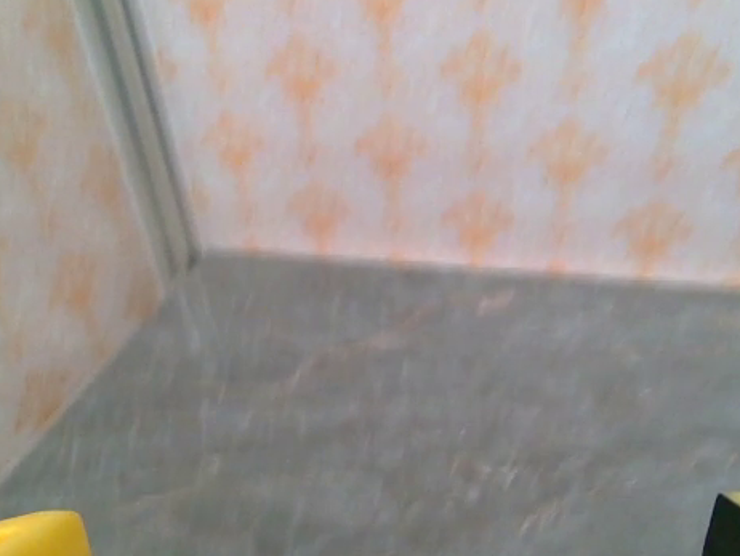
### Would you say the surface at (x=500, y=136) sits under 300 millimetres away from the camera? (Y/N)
N

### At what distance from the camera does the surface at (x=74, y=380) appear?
511 millimetres

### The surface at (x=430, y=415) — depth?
398 millimetres

